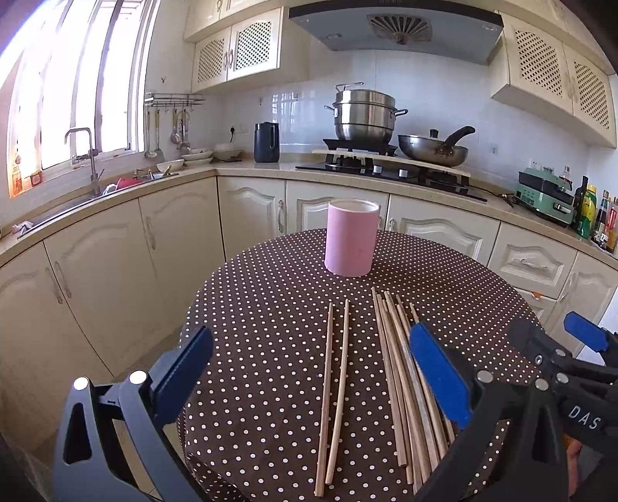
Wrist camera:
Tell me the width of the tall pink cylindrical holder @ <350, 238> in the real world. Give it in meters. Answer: Around 0.079 meters across.
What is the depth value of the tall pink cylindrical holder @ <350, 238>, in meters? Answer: The depth is 0.352 meters.
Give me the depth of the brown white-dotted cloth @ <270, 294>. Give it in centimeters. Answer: The camera is 33.3 centimeters from the brown white-dotted cloth @ <270, 294>.
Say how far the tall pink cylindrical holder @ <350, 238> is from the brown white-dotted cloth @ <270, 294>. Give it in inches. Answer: About 5.6 inches, straight-line.
